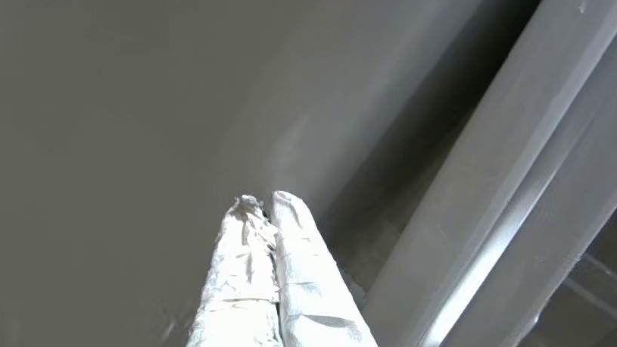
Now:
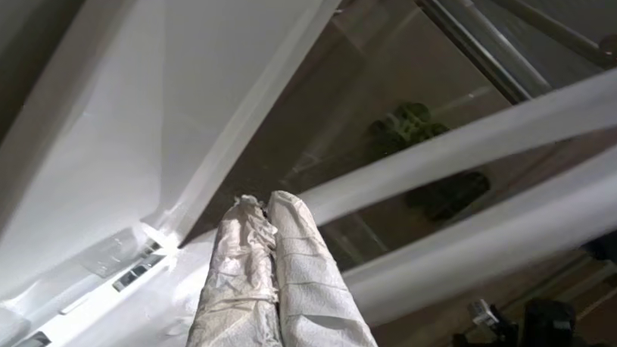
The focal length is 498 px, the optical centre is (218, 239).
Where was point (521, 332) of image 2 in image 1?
out of view
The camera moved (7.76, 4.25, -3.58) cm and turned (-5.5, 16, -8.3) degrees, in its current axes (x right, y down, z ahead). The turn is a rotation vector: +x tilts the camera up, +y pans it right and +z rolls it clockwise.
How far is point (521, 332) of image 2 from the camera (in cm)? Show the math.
Match in image 1: out of view, so can't triangulate
Depth by eye ≈ 60.2 cm
